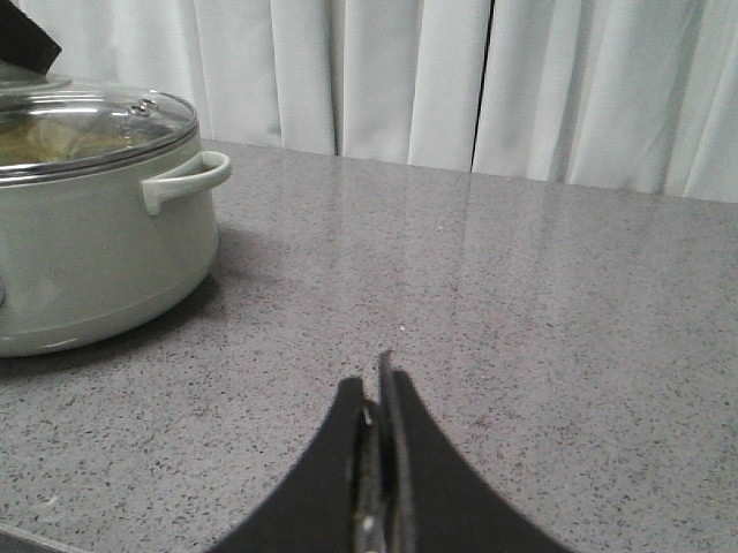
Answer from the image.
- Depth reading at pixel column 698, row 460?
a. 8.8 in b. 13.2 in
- b. 13.2 in
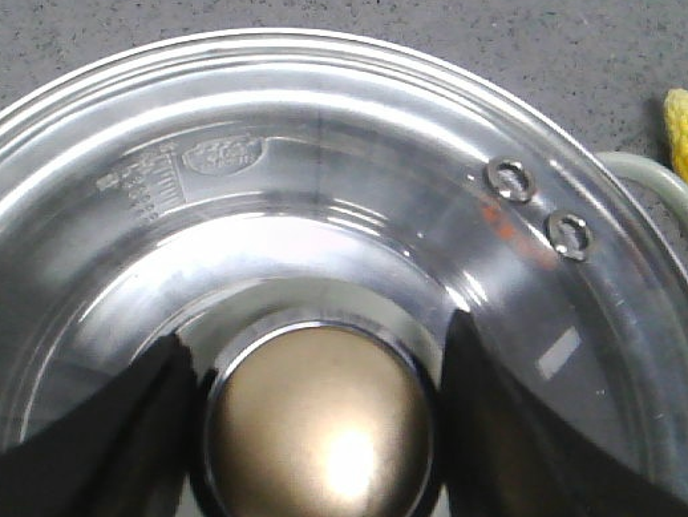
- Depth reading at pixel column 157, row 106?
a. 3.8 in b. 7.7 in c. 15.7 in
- b. 7.7 in
